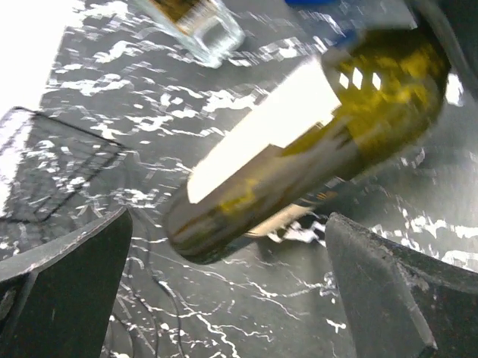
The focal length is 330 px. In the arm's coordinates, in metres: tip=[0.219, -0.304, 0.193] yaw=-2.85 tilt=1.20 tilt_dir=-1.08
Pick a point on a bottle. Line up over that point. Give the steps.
Bottle: at (353, 107)
Spot straight below the gripper: (315, 245)
Offset right in the picture ≈ 0.058 m
Offset up in the picture ≈ 0.054 m
Picture right, in the arm's axes = (cos(yaw), sin(yaw)) = (cos(-2.85), sin(-2.85)) = (-0.958, -0.287)
Picture up, in the arm's axes = (-sin(yaw), cos(yaw)) = (0.287, -0.958)
Move = offset right * picture right + offset up * picture up = 0.058 * (-0.958, -0.287) + 0.054 * (0.287, -0.958) = (-0.040, -0.068) m
New position = tip + move = (0.219, -0.304) + (-0.040, -0.068) = (0.179, -0.372) m
Distance to move = sqrt((-0.040)^2 + (-0.068)^2) = 0.079 m
Already lined up (within 0.02 m)? 0.079 >= 0.02, so no
